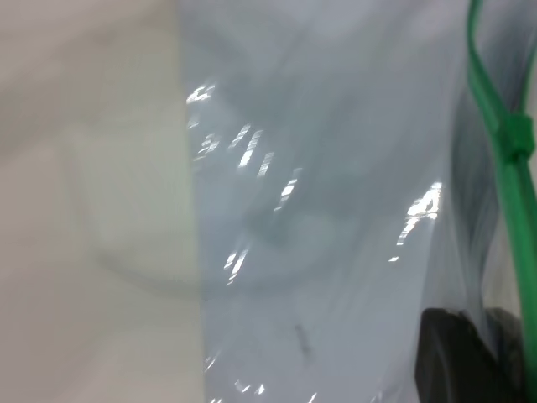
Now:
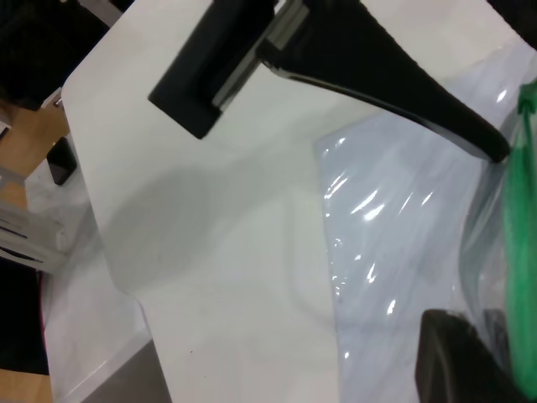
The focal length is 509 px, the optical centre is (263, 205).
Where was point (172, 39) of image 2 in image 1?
out of view
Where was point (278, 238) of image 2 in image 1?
[80, 174]
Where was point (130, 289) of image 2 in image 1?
out of view
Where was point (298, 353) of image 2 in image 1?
[105, 309]
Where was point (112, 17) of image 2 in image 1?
out of view
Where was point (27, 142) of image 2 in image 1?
out of view
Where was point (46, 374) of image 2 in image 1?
out of view
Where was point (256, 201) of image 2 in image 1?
[50, 130]
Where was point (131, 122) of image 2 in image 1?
out of view
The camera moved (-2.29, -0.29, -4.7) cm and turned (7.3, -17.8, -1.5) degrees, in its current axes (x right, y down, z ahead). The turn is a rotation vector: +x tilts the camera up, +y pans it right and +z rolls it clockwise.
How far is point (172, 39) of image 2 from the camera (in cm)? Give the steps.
Match in image 1: out of view, so can't triangulate
Estimated depth ≈ 61.0 cm
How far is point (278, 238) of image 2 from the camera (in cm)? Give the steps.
Match in image 1: (80, 174)
Lens distortion: small
Without the rotation = (80, 174) rotated by (-7.3, 17.8, 1.5) degrees = (246, 237)
Parallax in x = 246 − 278 = -32 px
Pixels from centre = 246 − 263 = -17 px
Depth = (focal length × move right − pixels from centre × move ahead) / parallax = (509 × (-2.29) − (-17) × (-4.7)) / (-32) = (-1165.61 − 79.9) / (-32) = -1245.51 / (-32) = 38.9 cm
